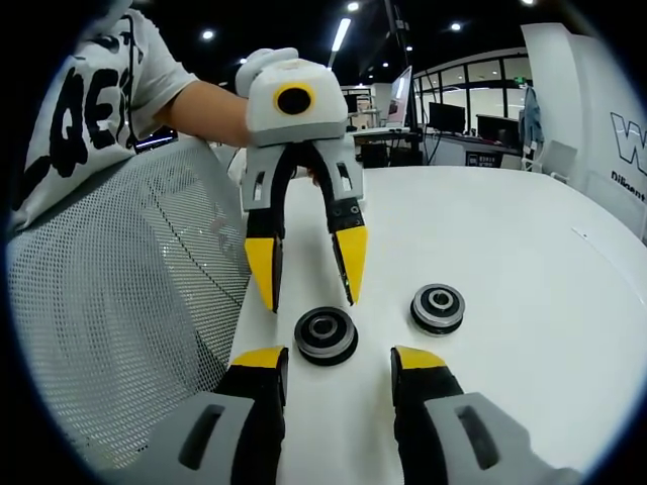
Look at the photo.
Measured from the camera, the spot at pixel (265, 168) is 15 centimeters away.
Measured in 3D, the distance from the spot at pixel (265, 168) to the spot at pixel (447, 144) is 201 centimeters.
The z-distance from the camera to the spot at pixel (447, 144) is 159 centimeters.
From the spot at pixel (218, 201) to the spot at pixel (291, 384) it is 24 centimeters.
When the spot at pixel (244, 206) and the spot at pixel (370, 248) are compared by camera distance, the farther is the spot at pixel (370, 248).
The distance from the camera to the spot at pixel (321, 417) comes out to 10 centimeters.
Along the camera's viewing axis, the spot at pixel (218, 201) is 26 centimeters out.
